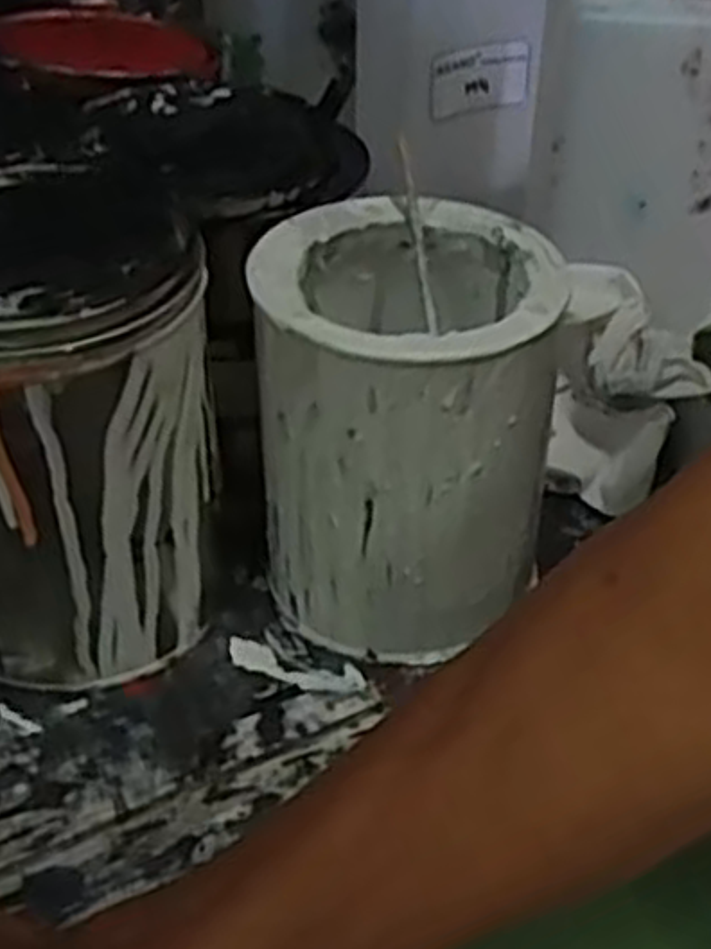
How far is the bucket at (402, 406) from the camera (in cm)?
44.5
